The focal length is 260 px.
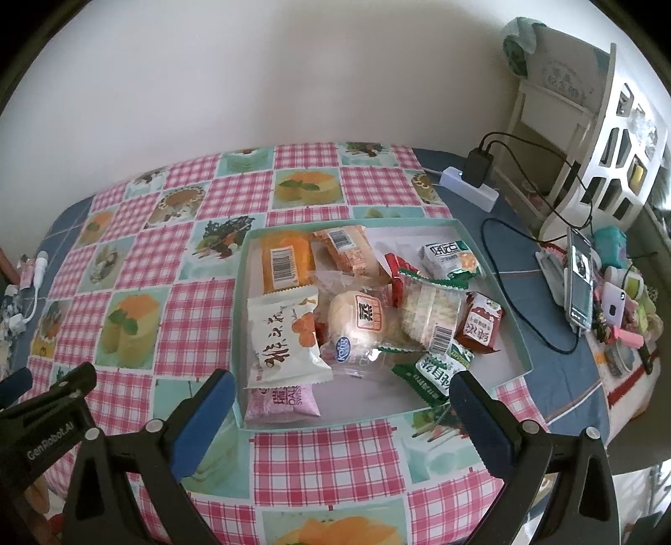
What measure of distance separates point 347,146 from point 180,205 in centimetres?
35.4

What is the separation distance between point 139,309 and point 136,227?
0.21 metres

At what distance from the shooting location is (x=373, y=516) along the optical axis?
0.15 m

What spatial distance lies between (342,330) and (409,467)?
133 mm

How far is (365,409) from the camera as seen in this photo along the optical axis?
0.22 metres

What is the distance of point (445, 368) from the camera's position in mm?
201

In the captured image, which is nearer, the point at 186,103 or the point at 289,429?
the point at 289,429

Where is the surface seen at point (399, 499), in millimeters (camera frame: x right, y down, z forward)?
(48, 166, 158)

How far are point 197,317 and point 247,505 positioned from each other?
0.21 meters

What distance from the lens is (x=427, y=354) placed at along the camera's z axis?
8.11 inches

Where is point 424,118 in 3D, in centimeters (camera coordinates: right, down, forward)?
(19.6, -41.3, 47.3)

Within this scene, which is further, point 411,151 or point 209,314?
point 411,151

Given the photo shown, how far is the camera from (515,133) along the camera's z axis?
438mm

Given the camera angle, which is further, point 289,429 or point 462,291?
point 462,291

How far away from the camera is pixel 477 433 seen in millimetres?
72

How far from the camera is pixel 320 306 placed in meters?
0.22

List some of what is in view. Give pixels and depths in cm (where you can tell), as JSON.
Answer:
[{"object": "phone", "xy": [580, 286]}, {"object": "shallow pale-green tray", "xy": [510, 330], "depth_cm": 25.0}, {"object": "power strip", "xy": [470, 189], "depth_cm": 40.8}, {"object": "orange cake packet", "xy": [288, 261], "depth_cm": 25.7}, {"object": "pink packet", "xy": [281, 403], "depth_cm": 18.7}, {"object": "red carton", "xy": [480, 323], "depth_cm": 24.2}]

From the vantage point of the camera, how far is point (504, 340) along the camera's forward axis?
256 mm
